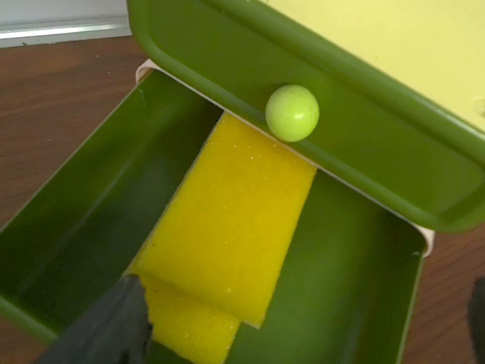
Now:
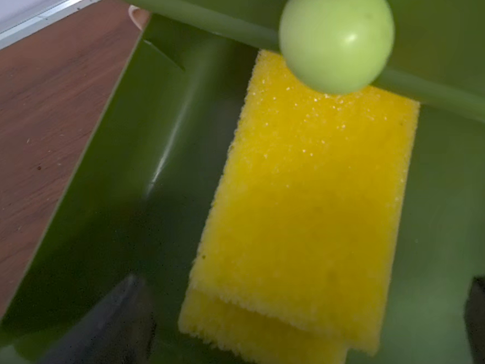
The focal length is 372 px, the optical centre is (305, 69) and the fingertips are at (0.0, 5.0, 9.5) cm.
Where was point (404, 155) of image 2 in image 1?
[301, 201]
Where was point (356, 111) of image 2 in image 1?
[276, 169]
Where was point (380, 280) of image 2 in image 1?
[272, 279]
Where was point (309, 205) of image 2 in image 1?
[234, 222]
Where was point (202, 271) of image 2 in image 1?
[150, 255]
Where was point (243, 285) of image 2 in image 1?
[179, 269]
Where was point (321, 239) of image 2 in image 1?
[238, 242]
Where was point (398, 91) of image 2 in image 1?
[310, 155]
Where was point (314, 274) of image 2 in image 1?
[229, 269]
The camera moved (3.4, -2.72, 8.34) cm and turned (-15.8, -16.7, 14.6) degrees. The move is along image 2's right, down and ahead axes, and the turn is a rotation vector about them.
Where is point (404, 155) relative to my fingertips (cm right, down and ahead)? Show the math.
In image 1: (301, 201)
Lens distortion: small, but non-square pixels can throw off triangulation
Depth by eye ~ 13.2 cm
Right of the camera ~ 3.5 cm
Down from the camera ~ 2.8 cm
From the fingertips = (right, down, depth) - fingertips = (3.5, 2.8, 13.2) - (0.0, 5.0, 9.5) = (3.5, -2.2, 3.7) cm
Is that point where the fingertips would close? no
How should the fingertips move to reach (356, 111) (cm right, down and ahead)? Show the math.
In image 1: (276, 169)
Lens distortion: small, but non-square pixels can throw off triangulation
Depth by eye ~ 13.5 cm
Right of the camera = (x - centre x) * depth / focal length = (356 - 305) * 13.5 / 372 = 1.9 cm
Down from the camera = (y - centre y) * depth / focal length = (111 - 69) * 13.5 / 372 = 1.5 cm
From the fingertips = (right, down, depth) - fingertips = (1.9, 1.5, 13.5) - (0.0, 5.0, 9.5) = (1.9, -3.5, 4.0) cm
Is that point where the fingertips would close? no
